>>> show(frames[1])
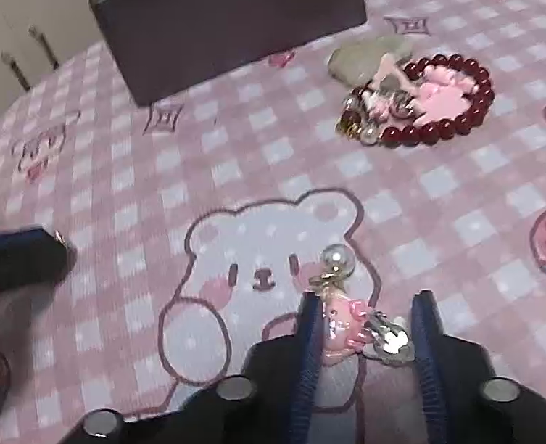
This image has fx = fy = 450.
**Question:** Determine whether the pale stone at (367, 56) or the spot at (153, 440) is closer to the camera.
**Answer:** The spot at (153, 440) is nearer.

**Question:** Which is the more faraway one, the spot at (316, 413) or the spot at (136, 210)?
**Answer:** the spot at (136, 210)

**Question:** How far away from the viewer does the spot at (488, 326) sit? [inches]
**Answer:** About 4.8 inches from the camera.

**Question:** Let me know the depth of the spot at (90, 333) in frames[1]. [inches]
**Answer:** I'd estimate 6.3 inches.

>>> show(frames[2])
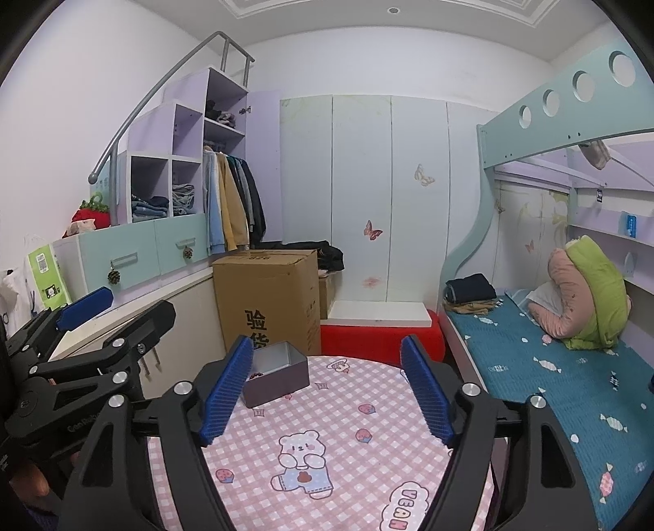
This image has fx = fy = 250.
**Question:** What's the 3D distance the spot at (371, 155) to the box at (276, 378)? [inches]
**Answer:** approx 59.9 inches

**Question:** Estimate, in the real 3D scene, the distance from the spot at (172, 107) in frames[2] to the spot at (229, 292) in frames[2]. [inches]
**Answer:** About 38.3 inches.

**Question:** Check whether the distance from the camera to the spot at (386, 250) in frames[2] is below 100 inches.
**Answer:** yes

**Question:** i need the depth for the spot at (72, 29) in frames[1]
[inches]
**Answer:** 28.6 inches or so.

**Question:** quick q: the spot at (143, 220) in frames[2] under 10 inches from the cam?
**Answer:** no

